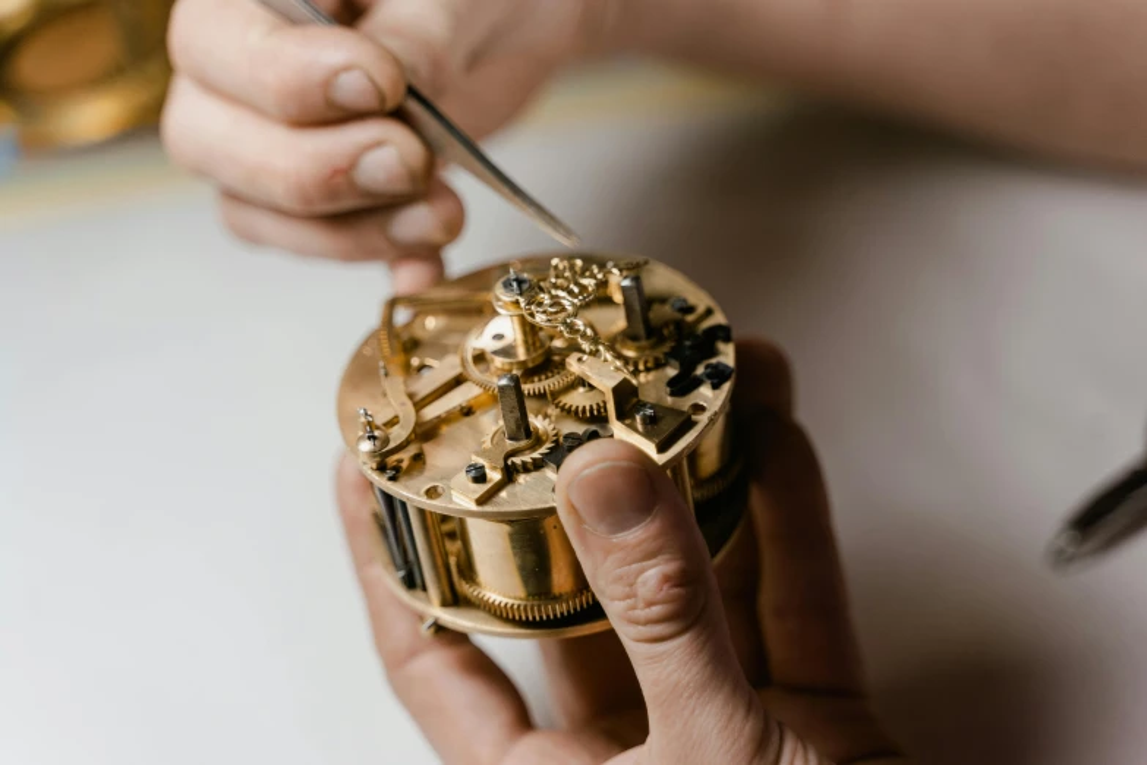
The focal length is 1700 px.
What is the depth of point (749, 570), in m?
0.408
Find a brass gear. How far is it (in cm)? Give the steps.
Pixel: (526, 604)
Opposite edges: (466, 598), (592, 604)
Apparent span = sqrt((592 - 466)^2 + (604 - 598)^2) = 126 px
Real span ≈ 2.6 cm
Distance from the camera = focal length * real span / apparent span = 1700 * 2.6 / 126 = 35.1 cm
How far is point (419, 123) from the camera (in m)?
0.410
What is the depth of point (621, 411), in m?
0.338
